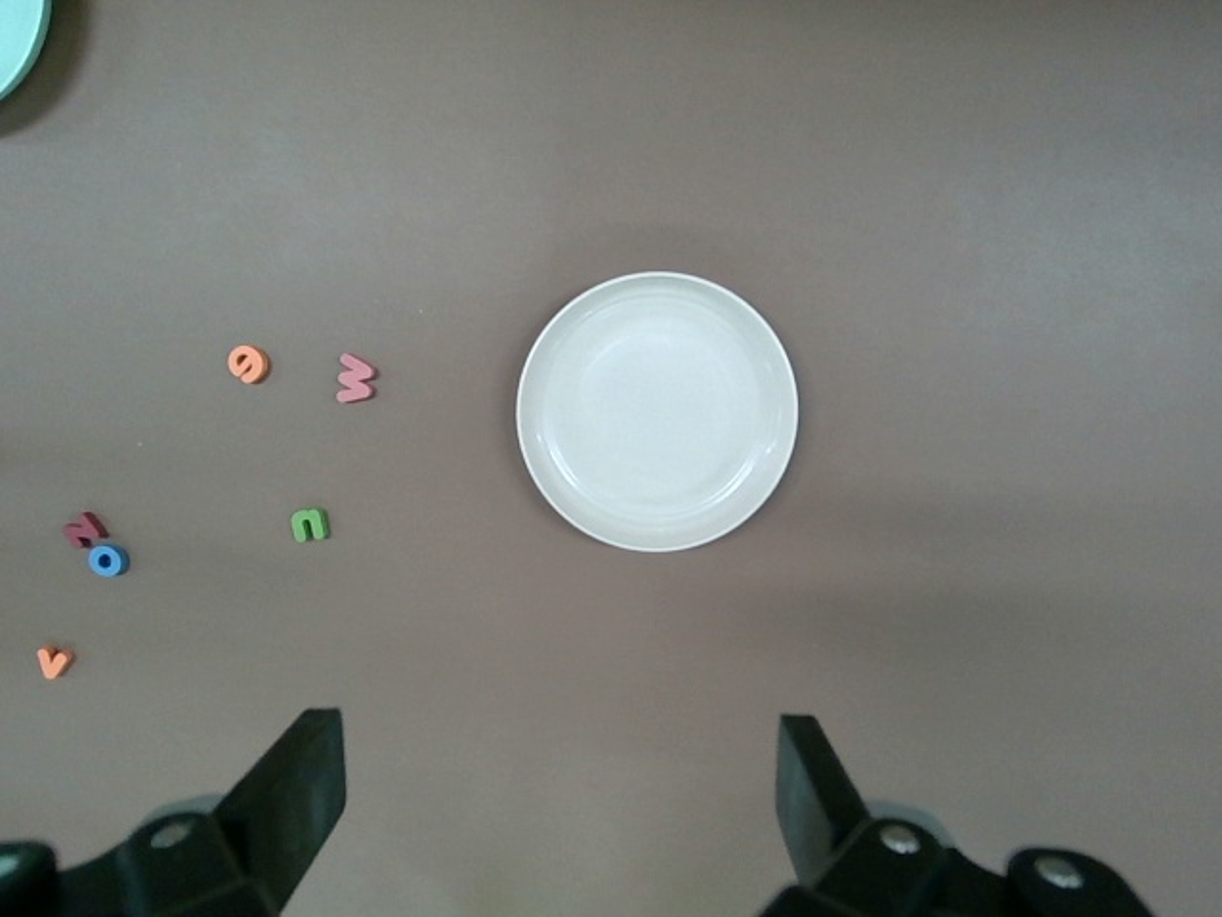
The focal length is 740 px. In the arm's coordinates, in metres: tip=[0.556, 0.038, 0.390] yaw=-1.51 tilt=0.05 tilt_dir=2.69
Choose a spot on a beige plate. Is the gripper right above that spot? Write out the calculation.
Beige plate: pixel (659, 409)
Going straight down, the gripper lands at: (609, 458)
Error right in the picture ≈ 0.037 m
Error up in the picture ≈ 0.036 m
Picture right, in the arm's axes = (cos(yaw), sin(yaw)) = (cos(-1.51), sin(-1.51)) = (0.061, -0.998)
Picture up, in the arm's axes = (-sin(yaw), cos(yaw)) = (0.998, 0.061)
Move = error right * picture right + error up * picture up = 0.037 * (0.061, -0.998) + 0.036 * (0.998, 0.061) = (0.038, -0.035) m
Target = tip + move = (0.556, 0.038) + (0.038, -0.035) = (0.594, 0.003) m
Length of the move = sqrt(0.038^2 + (-0.035)^2) = 0.052 m
Lined up (within 0.02 m)? 0.052 >= 0.02, so no
